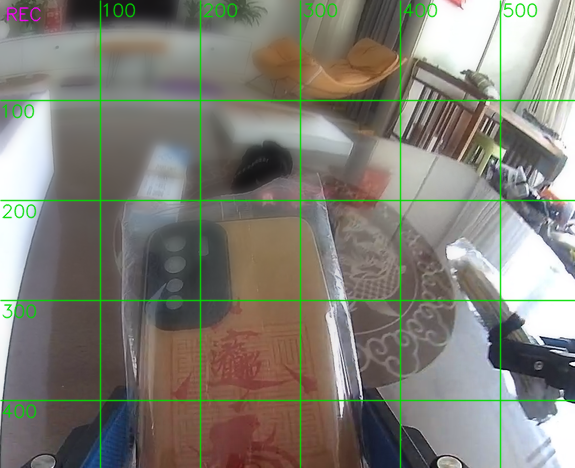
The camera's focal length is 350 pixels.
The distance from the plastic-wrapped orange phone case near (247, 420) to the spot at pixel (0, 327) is 18cm.
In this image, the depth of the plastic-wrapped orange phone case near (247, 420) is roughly 9cm.
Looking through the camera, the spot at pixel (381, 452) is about 8cm away.
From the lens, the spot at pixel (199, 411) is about 9cm away.
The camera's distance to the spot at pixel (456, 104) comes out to 210cm.
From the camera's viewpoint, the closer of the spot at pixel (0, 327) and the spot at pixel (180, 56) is the spot at pixel (0, 327).
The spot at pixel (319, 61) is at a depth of 266cm.
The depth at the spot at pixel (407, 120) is 252cm.
